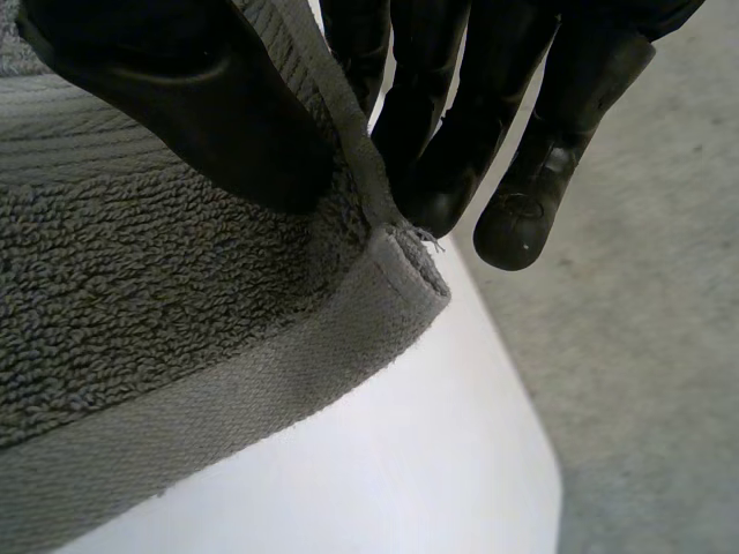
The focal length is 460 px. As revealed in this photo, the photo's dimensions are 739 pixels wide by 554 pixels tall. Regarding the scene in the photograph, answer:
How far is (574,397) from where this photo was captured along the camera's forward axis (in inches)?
21.05

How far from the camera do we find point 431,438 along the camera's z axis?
34.4cm

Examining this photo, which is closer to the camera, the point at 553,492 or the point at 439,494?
the point at 439,494

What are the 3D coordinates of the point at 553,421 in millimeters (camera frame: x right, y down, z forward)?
(229, 181, 551)

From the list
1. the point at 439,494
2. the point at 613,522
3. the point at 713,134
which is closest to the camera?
the point at 439,494

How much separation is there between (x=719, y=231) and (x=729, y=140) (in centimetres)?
8.7

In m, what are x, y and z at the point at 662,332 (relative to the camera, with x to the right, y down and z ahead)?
(0.317, 0.064, 0.482)

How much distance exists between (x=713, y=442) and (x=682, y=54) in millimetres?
399

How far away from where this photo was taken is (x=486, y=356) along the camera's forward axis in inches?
19.86

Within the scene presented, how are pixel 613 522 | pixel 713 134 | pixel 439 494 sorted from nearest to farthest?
pixel 439 494 → pixel 713 134 → pixel 613 522

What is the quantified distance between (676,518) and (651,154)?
1.336 feet

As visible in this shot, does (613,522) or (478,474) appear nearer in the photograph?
(478,474)

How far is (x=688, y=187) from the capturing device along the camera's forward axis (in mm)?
448

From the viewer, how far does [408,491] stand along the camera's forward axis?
296 millimetres

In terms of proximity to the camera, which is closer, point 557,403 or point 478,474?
point 478,474

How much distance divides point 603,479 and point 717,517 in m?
0.112

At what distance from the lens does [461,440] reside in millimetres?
381

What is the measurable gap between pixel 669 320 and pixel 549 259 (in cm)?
13.6

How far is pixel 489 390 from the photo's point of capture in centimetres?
46.9

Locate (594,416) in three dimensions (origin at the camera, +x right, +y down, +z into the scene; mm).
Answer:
(268, 167, 529)

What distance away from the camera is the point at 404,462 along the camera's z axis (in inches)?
12.01

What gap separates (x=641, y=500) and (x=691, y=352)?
0.617ft

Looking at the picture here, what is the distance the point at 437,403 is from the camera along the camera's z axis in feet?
1.221
